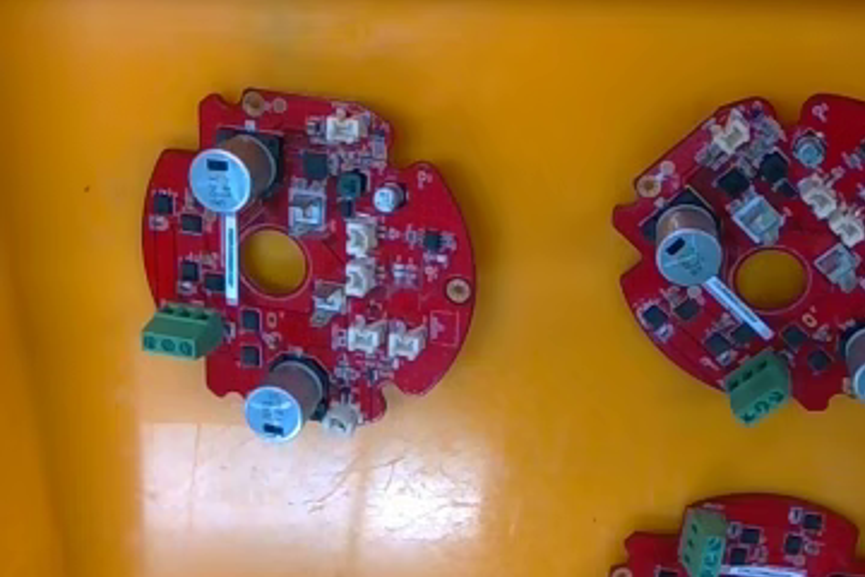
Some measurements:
A gripper closing on the green terminal block near (174,328) needs an opening of about 19 millimeters.
